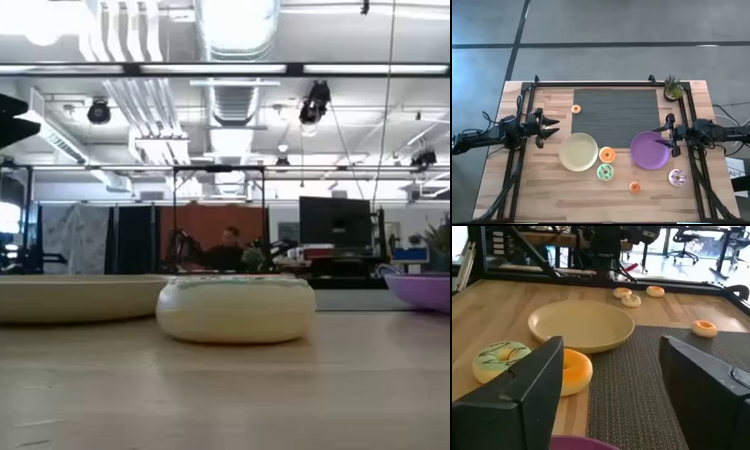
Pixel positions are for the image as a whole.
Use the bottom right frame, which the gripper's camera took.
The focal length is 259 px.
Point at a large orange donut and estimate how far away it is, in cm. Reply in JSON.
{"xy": [574, 368], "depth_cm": 34.5}
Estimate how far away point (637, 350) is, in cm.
44.8
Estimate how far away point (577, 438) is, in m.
0.25
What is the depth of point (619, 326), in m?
0.50
